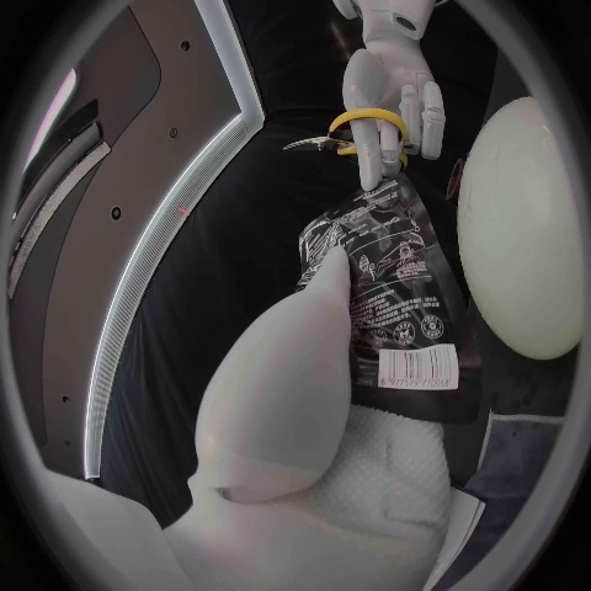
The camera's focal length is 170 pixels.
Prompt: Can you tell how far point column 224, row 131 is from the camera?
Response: About 1.039 meters.

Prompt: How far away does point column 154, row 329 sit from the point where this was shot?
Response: About 0.842 meters.

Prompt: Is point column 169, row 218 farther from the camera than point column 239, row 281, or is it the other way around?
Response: Point column 169, row 218.

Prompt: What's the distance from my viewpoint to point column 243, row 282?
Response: About 0.760 meters.

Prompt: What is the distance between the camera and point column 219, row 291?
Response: About 0.784 meters.

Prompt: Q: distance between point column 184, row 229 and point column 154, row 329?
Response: About 0.623 meters.

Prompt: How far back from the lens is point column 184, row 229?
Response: About 1.064 meters.

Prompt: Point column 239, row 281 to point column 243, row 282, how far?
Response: About 0.023 meters.

